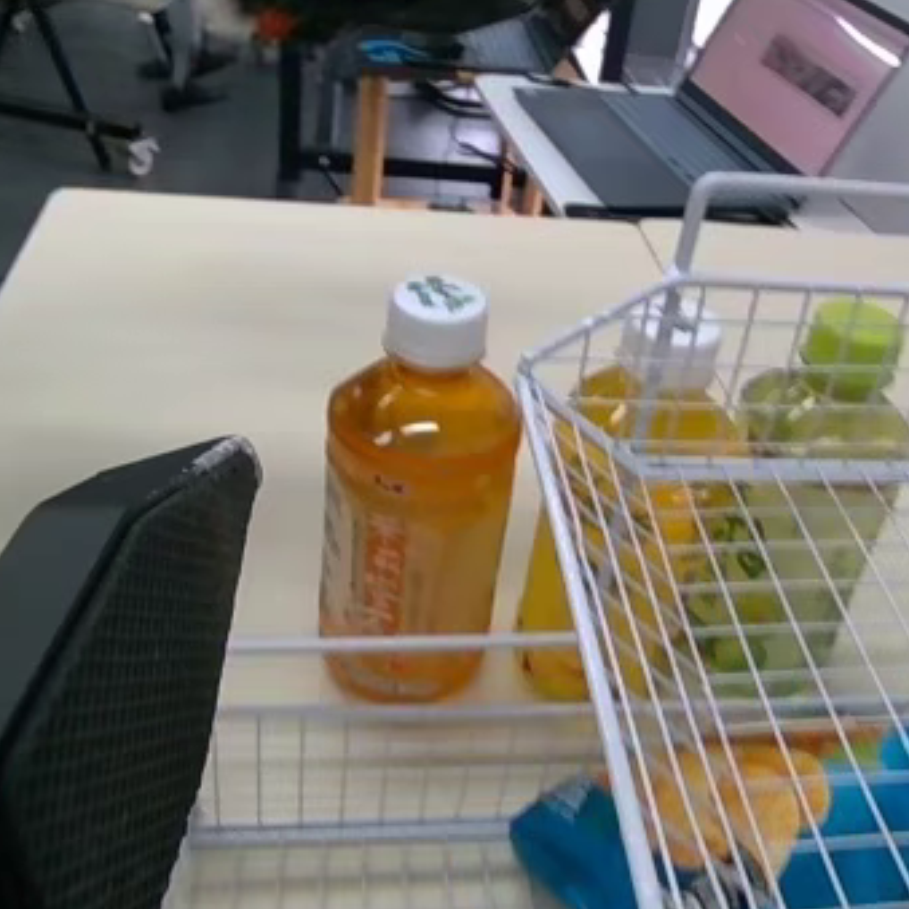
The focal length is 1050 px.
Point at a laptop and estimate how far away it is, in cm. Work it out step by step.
Pixel: (805, 52)
Edge pixels: (587, 182), (883, 8)
Size in the image = √((883 − 587)² + (182 − 8)²) = 343 px
Actual size ≈ 35.3 cm
Depth = focal length × actual size ÷ size in the image = 1050 × 35.3 ÷ 343 = 108.1 cm
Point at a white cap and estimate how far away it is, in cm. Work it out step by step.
Pixel: (435, 320)
Edge pixels: (387, 323), (486, 323)
Size in the image = 486 − 387 = 99 px
Actual size ≈ 3.1 cm
Depth = focal length × actual size ÷ size in the image = 1050 × 3.1 ÷ 99 = 32.9 cm
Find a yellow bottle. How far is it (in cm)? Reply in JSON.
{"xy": [650, 400], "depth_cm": 31.9}
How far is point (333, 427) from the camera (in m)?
0.350
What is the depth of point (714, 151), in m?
1.103
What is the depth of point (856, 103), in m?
1.012
